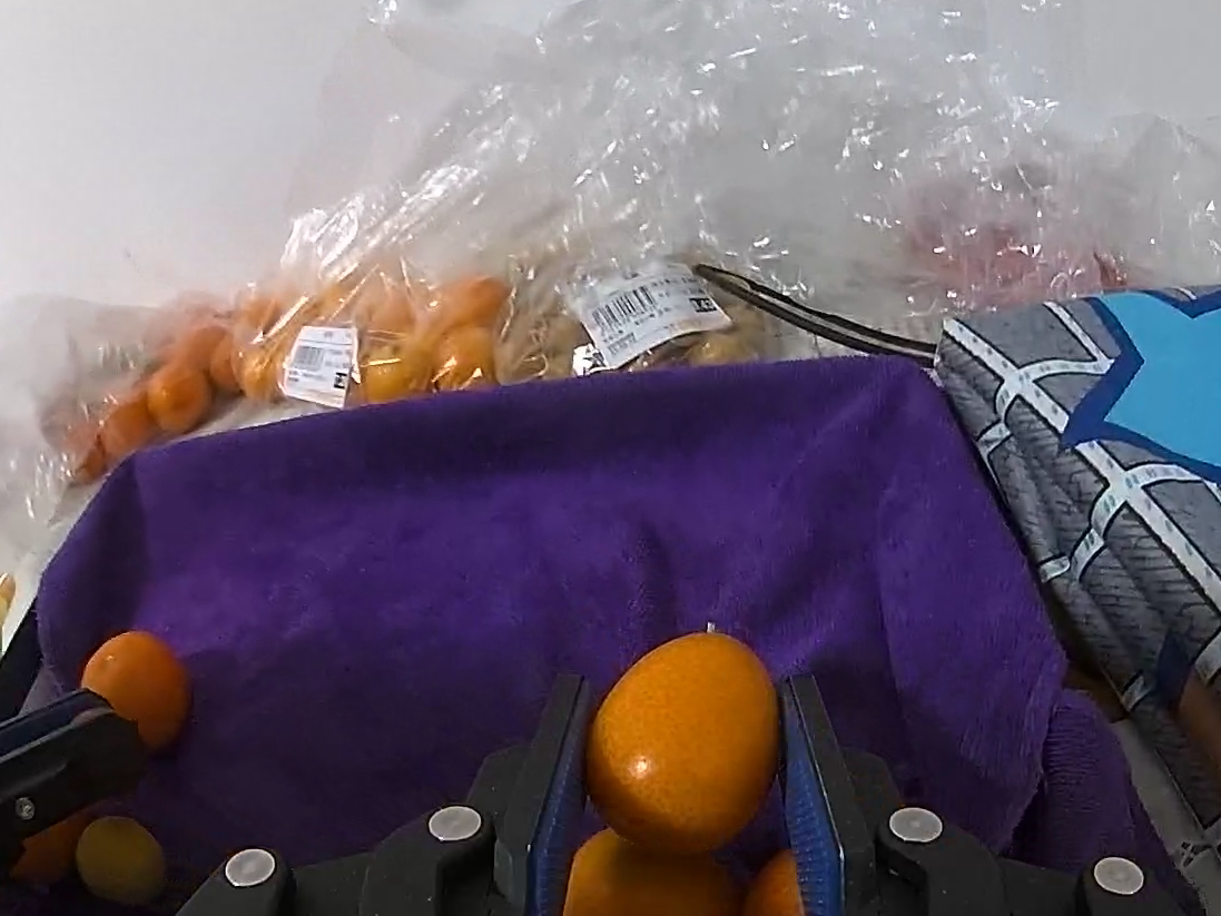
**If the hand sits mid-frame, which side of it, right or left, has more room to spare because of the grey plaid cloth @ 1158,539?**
Left

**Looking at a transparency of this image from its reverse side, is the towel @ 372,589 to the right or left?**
Right

